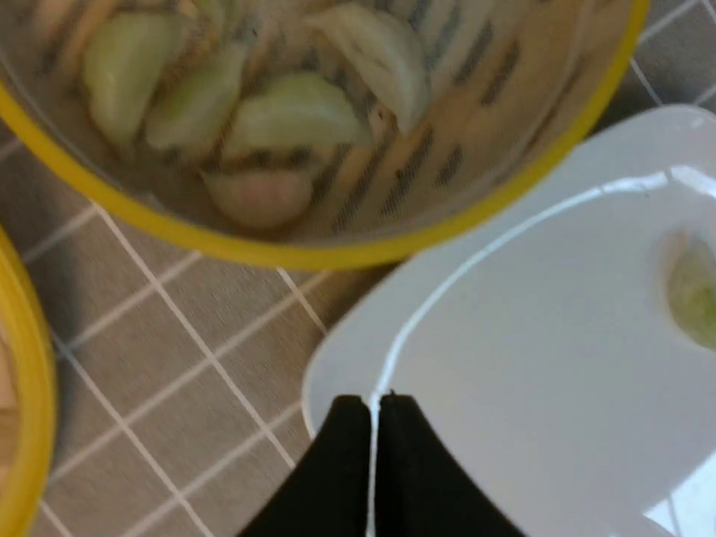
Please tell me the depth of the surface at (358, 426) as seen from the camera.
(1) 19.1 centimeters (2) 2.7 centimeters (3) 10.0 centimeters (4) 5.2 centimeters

3

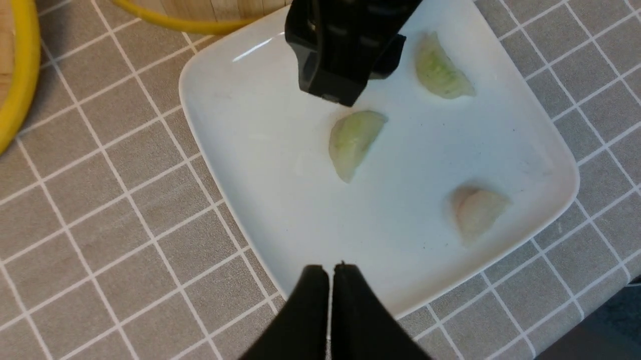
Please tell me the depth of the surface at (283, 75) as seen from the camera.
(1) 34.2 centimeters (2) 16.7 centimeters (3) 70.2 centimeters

1

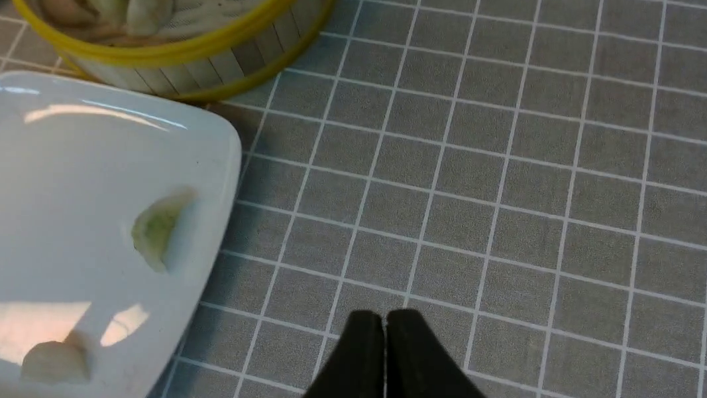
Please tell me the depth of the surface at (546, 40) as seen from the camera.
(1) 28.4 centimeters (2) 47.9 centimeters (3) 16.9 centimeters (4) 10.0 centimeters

2

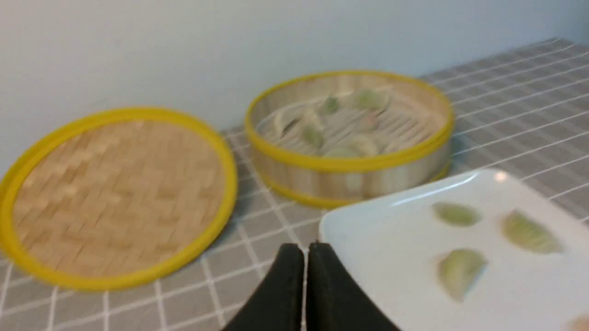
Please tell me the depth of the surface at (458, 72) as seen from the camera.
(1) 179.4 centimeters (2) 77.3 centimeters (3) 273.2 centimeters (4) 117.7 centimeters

2

